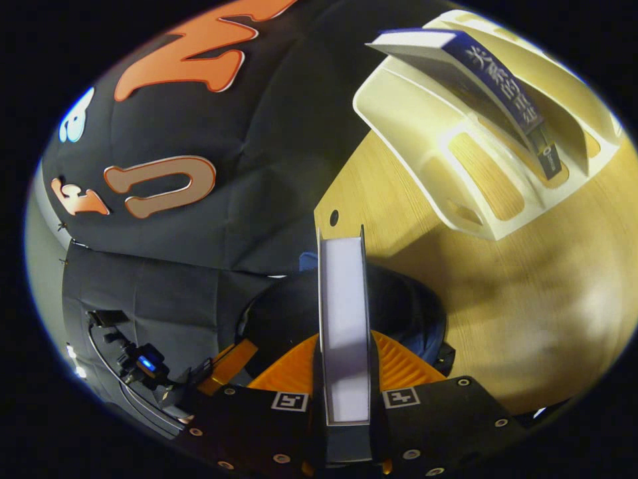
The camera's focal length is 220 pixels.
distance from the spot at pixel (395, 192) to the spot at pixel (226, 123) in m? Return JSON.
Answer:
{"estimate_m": 0.419}
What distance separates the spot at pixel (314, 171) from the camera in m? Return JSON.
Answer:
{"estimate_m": 0.655}
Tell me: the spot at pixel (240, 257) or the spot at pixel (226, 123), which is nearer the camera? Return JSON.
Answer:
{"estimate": "spot at pixel (226, 123)"}
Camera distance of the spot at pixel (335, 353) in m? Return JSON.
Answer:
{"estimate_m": 0.125}
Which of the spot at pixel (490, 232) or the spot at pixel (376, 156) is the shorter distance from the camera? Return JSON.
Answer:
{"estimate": "spot at pixel (490, 232)"}
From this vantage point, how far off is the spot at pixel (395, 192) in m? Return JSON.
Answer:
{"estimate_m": 0.431}
